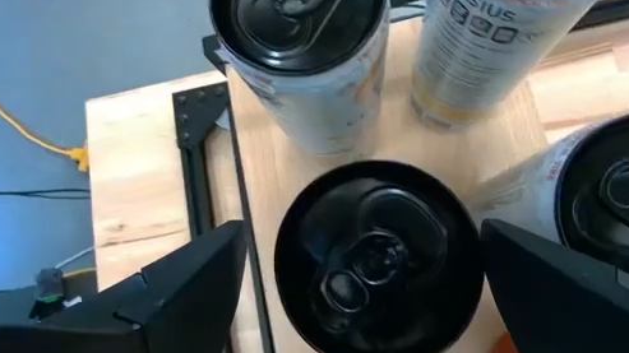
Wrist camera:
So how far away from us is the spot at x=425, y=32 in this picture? 18.4 centimetres
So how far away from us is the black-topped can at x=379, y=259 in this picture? 10.6 centimetres
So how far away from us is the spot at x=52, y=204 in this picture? 142.3 centimetres
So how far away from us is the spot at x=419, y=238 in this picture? 10.8 centimetres
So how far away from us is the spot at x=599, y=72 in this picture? 39.8 centimetres
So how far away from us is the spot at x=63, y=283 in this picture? 121.5 centimetres
